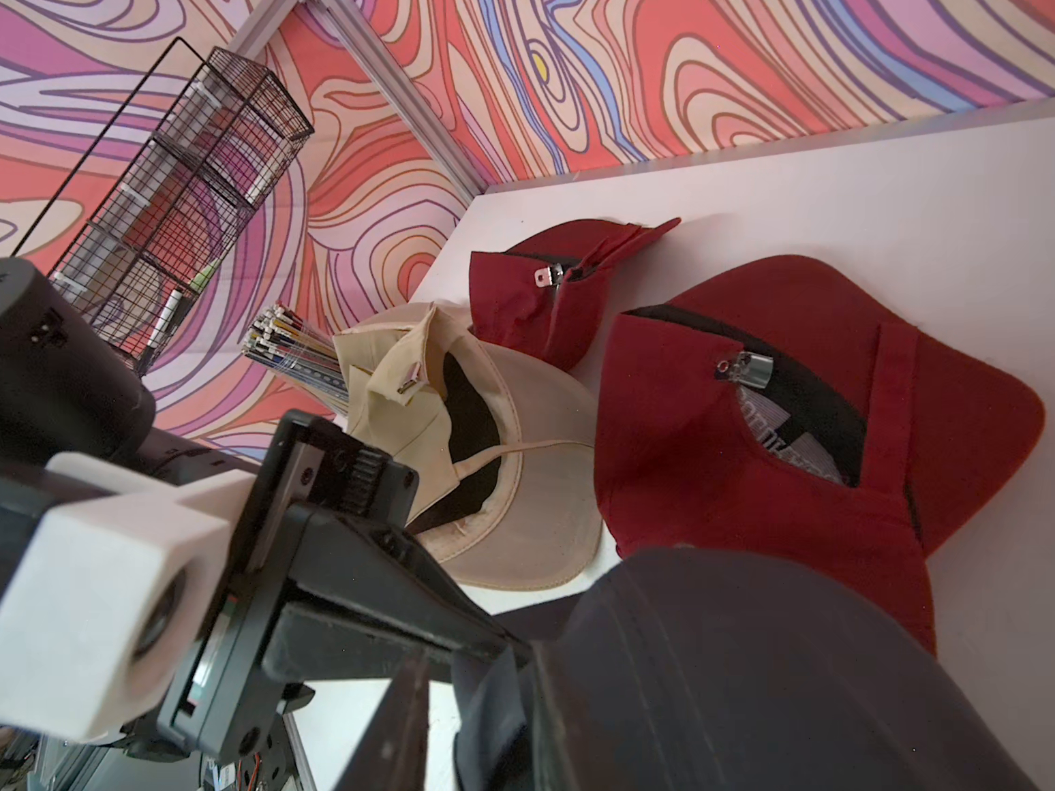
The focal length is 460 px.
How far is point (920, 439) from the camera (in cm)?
25.5
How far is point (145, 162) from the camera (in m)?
0.569
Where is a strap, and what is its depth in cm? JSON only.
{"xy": [884, 464], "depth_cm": 24.9}
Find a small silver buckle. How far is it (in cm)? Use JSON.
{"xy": [748, 370], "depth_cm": 29.7}
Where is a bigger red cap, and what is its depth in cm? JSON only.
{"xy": [785, 299], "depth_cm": 30.9}
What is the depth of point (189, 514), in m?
0.099
